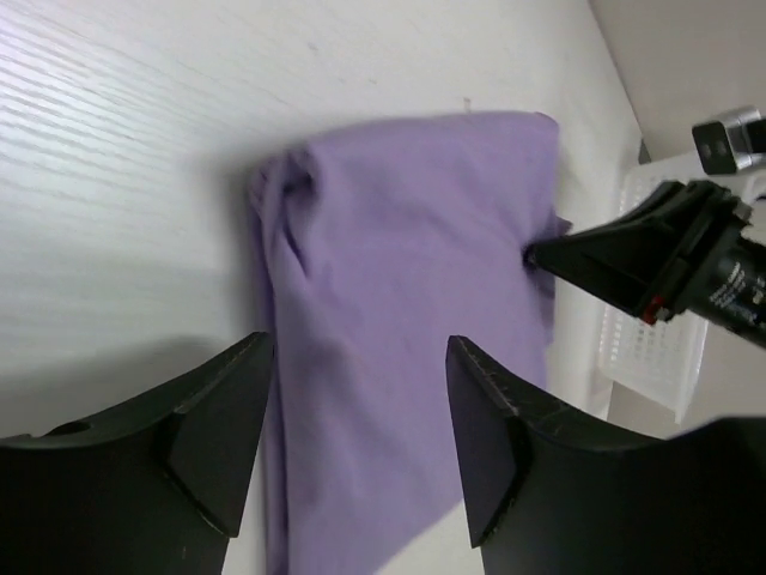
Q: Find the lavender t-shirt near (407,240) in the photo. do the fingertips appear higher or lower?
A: lower
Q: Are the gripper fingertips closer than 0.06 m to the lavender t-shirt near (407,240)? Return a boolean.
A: false
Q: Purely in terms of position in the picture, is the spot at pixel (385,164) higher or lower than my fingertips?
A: higher
